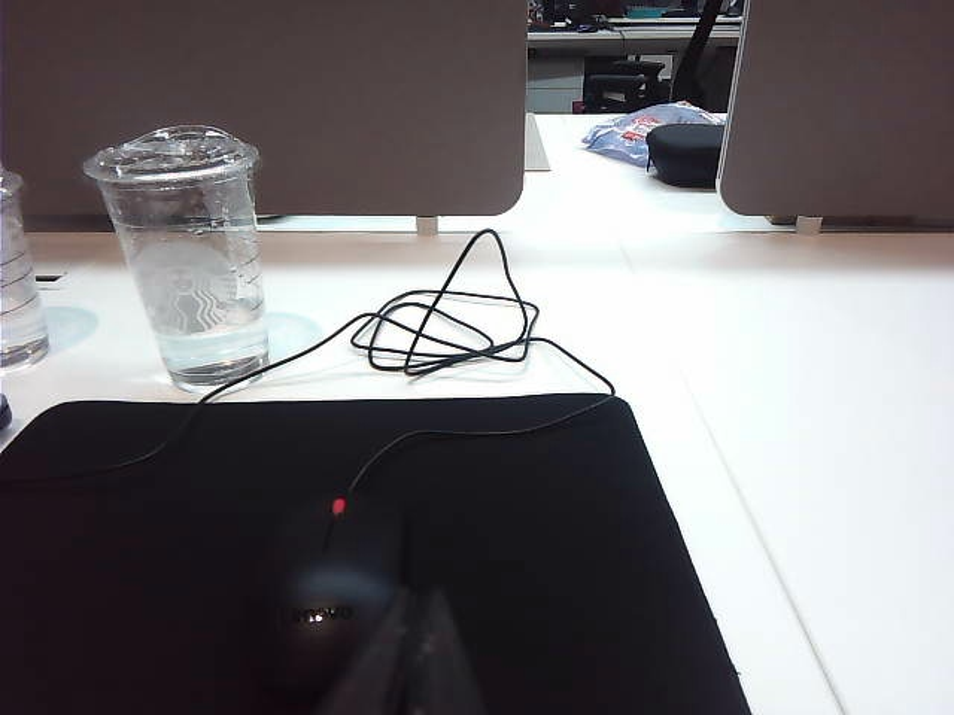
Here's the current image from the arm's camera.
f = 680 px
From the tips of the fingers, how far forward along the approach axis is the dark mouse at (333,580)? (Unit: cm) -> 11
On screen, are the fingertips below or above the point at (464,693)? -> above
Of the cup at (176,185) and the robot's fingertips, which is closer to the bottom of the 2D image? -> the robot's fingertips
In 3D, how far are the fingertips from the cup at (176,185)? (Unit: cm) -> 35
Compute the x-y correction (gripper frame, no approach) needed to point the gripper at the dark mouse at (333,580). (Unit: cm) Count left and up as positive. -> 5, -13
